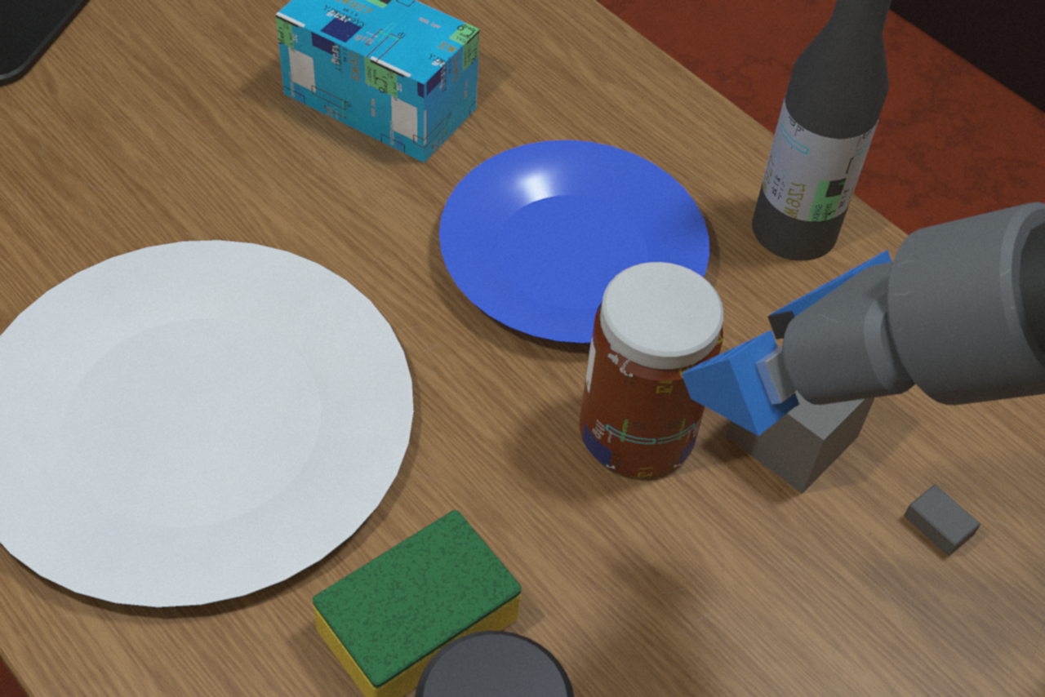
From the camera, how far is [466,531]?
78.0cm

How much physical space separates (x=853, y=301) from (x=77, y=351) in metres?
0.508

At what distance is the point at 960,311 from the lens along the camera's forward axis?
21.03 inches

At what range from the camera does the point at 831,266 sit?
0.962 metres

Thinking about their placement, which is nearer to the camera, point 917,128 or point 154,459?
point 154,459

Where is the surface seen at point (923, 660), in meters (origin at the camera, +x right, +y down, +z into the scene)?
(0.224, 0.174, 0.787)

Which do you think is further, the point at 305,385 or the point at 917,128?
the point at 917,128

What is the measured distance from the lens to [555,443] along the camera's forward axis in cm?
86.2

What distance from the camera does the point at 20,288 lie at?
91.4cm

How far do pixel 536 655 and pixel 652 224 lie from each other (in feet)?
1.289

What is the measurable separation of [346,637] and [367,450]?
135 millimetres

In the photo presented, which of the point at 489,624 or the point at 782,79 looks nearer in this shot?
the point at 489,624

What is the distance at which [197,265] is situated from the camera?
916mm

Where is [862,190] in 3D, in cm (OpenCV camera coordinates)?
(51.0, -23.7, 211.7)

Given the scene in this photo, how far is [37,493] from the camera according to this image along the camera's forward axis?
0.810m

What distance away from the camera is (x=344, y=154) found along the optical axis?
3.289 ft

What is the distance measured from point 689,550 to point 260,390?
0.279 m

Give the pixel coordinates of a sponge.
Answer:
(415, 605)

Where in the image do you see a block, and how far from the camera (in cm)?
[941,520], 82.6 cm
